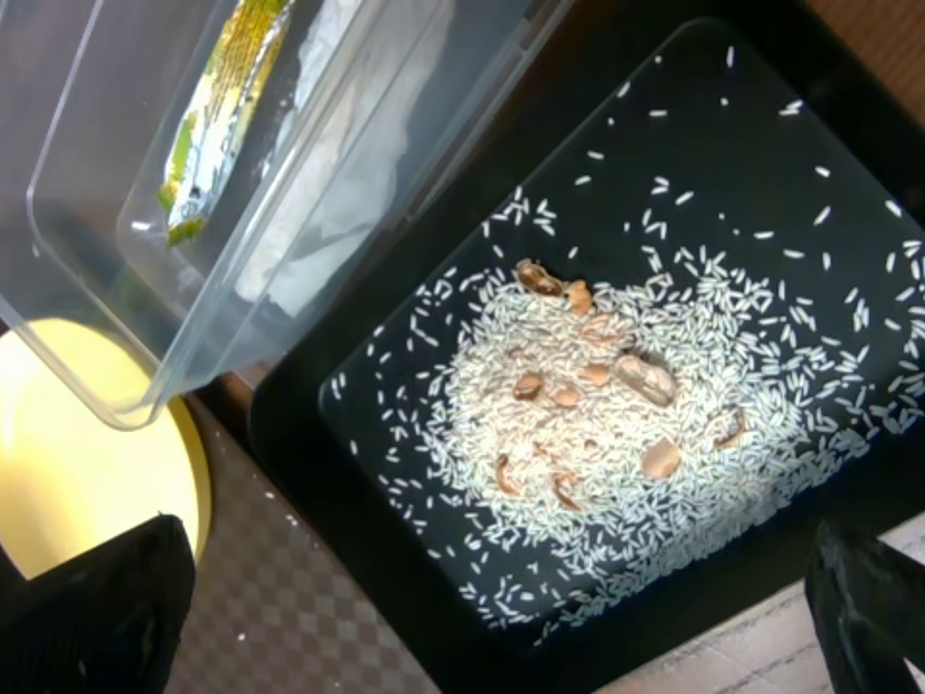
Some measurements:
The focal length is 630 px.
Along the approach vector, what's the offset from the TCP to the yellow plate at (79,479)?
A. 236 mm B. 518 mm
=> A
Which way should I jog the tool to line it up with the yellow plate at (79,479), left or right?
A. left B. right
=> A
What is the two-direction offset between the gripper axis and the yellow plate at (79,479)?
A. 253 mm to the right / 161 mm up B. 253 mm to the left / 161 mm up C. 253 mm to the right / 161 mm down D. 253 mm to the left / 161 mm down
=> D
